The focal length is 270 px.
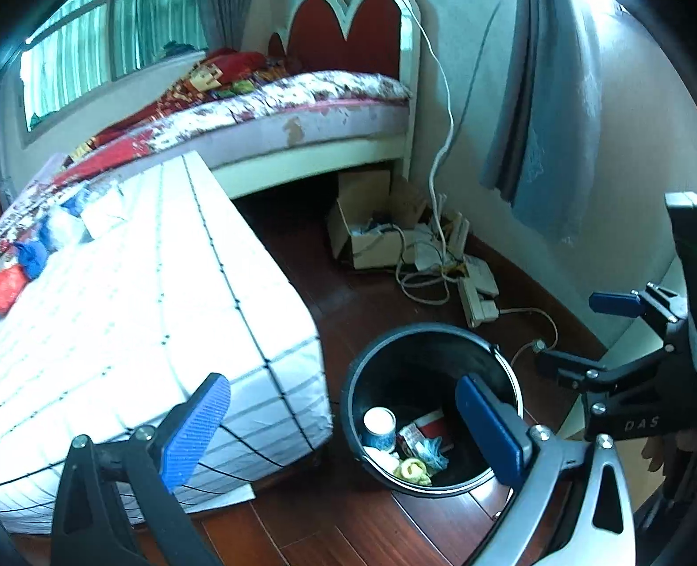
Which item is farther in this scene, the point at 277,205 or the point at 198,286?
the point at 277,205

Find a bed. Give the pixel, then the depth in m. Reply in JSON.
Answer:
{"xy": [304, 120], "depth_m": 0.621}

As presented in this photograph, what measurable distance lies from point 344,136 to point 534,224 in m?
0.565

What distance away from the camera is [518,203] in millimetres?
512

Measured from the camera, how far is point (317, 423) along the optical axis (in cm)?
22.2

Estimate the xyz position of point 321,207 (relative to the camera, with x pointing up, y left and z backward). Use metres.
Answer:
(0.315, 0.109, -1.101)

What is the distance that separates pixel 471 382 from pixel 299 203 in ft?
3.790

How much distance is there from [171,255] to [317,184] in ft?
3.167

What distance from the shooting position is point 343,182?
896 millimetres

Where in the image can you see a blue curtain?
(547, 128)

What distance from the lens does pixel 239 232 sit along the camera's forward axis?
19.1cm

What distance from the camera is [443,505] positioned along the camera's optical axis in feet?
1.172

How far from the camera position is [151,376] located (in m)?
0.106

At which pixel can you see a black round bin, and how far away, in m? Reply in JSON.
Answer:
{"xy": [431, 337], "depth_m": 0.383}

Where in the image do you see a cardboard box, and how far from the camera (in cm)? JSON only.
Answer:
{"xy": [366, 217], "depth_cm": 98.5}

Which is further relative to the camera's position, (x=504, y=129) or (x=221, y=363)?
(x=504, y=129)

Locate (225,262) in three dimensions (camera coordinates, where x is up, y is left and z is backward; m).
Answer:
(0.014, 0.081, -0.166)

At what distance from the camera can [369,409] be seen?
1.442 feet

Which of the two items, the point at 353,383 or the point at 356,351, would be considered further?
the point at 356,351

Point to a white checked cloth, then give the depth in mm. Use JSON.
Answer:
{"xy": [141, 316], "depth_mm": 134}

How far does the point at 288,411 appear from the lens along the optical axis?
173 mm

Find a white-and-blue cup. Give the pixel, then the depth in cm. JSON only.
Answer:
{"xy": [379, 426], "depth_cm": 40.3}

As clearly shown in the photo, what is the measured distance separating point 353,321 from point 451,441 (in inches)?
15.03
